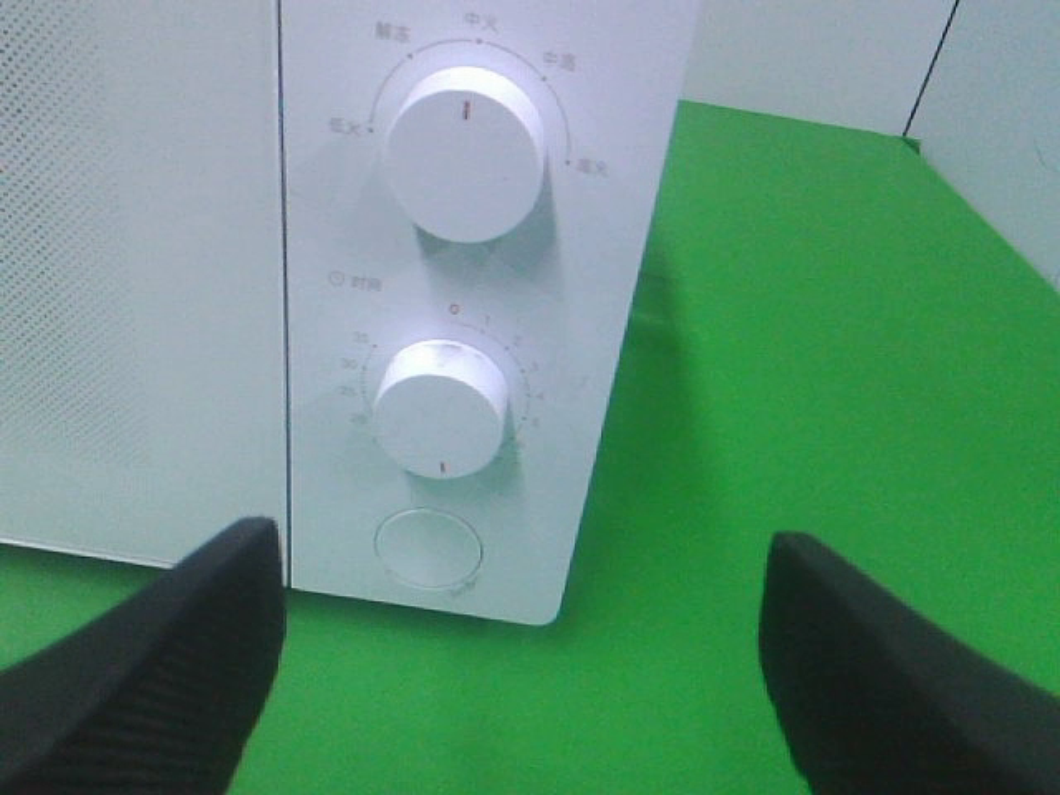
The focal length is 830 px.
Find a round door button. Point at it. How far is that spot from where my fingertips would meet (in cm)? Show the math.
Where the fingertips would meet: at (532, 582), depth ≈ 12.0 cm
Round door button: at (429, 547), depth ≈ 26.3 cm
Forward = object depth - fingertip depth = 26.3 - 12.0 = 14.3 cm
Right of the fingertips ≈ -3.2 cm
Down from the fingertips ≈ 2.6 cm
Straight-line distance = √(forward² + right² + down²) = √(14.3² + (-3.2)² + 2.6²) = 14.9 cm
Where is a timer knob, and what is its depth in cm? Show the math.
Pixel: (441, 409)
Opposite edges: (432, 477), (448, 340)
Apparent size = √((448 - 432)² + (477 - 340)²) = 138 px
Actual size ≈ 3.9 cm
Distance = focal length · actual size / apparent size = 830 · 3.9 / 138 = 23.5 cm
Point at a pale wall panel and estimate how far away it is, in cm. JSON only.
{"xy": [994, 100], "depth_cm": 76.0}
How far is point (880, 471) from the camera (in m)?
0.420
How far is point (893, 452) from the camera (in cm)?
43.7
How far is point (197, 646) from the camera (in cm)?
8.9
